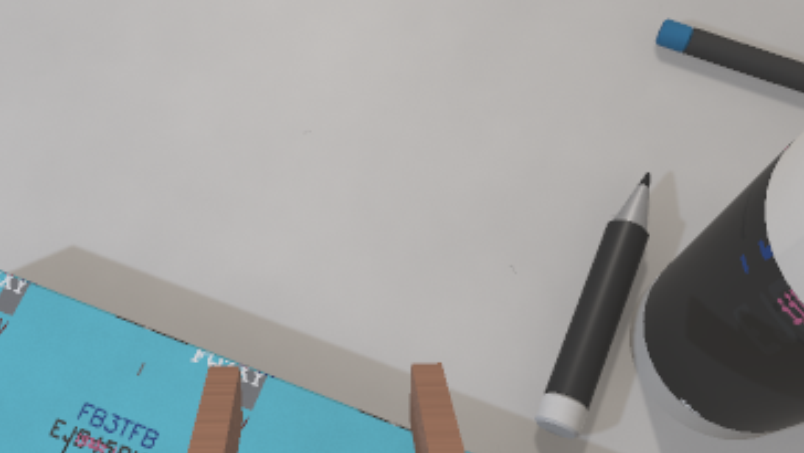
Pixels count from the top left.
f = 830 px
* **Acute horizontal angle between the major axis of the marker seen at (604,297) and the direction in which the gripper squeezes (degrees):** 65
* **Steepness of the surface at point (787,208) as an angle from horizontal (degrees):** 90
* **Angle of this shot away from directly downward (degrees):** 24
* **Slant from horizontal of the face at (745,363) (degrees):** 90
